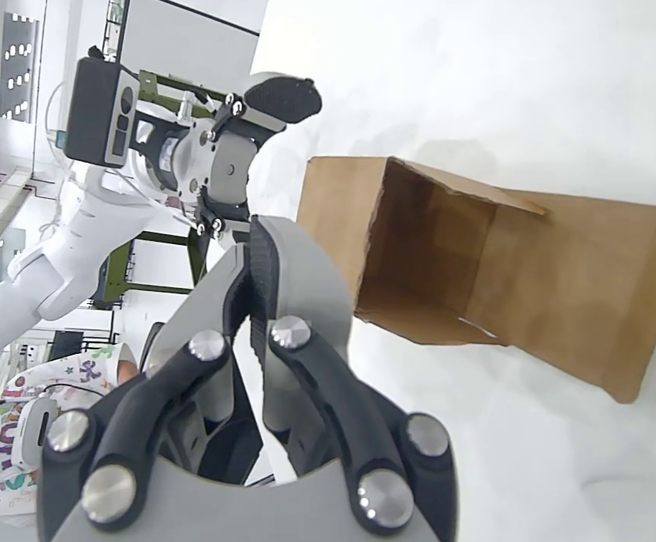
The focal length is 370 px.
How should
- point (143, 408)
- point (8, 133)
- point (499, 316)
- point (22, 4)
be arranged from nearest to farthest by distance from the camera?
point (143, 408) → point (499, 316) → point (22, 4) → point (8, 133)

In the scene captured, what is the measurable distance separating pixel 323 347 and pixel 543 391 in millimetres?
167

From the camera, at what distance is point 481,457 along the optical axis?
0.754 feet

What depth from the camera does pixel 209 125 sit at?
0.27 meters

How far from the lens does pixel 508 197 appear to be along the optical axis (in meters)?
0.20

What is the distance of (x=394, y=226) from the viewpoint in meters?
0.27

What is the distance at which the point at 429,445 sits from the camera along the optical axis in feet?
0.23

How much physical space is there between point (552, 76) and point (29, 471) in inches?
42.30

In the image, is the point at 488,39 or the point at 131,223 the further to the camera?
the point at 131,223

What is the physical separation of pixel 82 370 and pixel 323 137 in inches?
35.94

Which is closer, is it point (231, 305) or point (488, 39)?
point (231, 305)

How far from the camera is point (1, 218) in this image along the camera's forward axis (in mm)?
4532

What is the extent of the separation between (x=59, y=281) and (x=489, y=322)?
0.51 meters

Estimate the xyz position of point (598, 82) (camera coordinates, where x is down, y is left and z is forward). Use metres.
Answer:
(-0.091, -0.132, 0.181)

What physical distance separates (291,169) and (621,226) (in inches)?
13.38

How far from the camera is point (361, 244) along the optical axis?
0.646 feet

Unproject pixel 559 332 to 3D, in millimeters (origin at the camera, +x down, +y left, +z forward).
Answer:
(29, -112, 194)

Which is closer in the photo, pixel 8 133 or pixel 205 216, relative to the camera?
pixel 205 216

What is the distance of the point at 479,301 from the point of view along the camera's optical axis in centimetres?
23.0

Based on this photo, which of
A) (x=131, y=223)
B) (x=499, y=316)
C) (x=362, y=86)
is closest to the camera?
(x=499, y=316)

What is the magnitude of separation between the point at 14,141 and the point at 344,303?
692.7 cm

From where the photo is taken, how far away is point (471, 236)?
0.771 feet

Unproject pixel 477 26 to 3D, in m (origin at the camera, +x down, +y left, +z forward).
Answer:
(-0.161, -0.100, 0.237)
